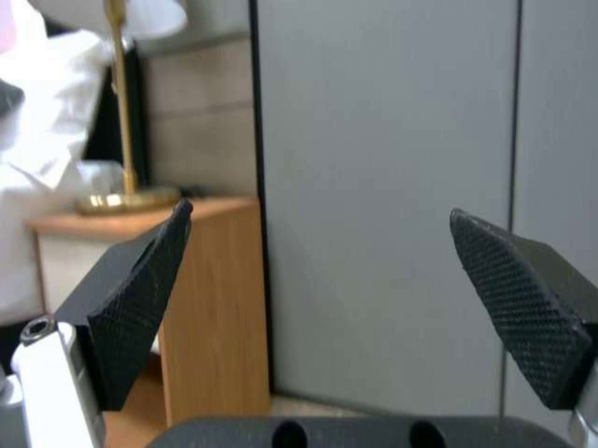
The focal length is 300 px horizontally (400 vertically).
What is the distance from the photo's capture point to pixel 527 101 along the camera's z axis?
1.887ft

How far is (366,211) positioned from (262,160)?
28.0cm

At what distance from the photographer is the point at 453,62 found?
608mm

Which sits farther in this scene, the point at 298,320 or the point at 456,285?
the point at 298,320

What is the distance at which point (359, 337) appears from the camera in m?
0.76

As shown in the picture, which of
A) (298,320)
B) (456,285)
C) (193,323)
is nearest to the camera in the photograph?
(193,323)

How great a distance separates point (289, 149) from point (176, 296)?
379 millimetres

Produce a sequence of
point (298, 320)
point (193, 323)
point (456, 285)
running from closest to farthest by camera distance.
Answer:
point (193, 323), point (456, 285), point (298, 320)

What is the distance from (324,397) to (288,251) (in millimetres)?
316

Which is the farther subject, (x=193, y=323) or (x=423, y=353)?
(x=423, y=353)

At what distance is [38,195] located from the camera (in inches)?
24.76

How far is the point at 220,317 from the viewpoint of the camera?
615 mm

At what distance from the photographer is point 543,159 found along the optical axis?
0.58 meters

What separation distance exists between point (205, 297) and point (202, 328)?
4.5 centimetres

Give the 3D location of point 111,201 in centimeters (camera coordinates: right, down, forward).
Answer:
(-38.5, -3.3, 61.6)

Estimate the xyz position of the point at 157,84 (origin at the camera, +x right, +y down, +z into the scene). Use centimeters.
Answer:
(-39.9, -29.4, 85.1)

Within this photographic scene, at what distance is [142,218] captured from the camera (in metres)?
0.58

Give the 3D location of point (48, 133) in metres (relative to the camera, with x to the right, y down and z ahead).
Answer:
(-0.582, -0.157, 0.696)

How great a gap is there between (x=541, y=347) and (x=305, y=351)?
30.45 inches

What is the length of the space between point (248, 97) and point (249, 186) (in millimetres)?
169

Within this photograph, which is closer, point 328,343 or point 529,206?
point 529,206

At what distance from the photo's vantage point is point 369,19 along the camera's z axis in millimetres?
649

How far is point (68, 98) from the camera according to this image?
0.74 m
